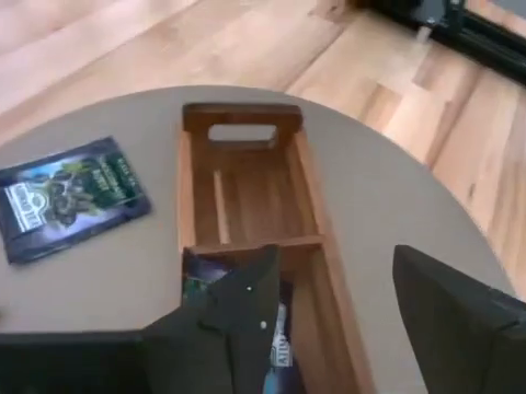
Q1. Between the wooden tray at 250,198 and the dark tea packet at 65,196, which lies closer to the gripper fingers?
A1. Nearer: the wooden tray

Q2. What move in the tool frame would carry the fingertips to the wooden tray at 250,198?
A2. 4.8 cm to the left, 2.6 cm down, 12.2 cm forward

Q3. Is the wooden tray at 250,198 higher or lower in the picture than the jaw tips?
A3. Higher

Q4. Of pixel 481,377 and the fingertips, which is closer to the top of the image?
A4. The fingertips

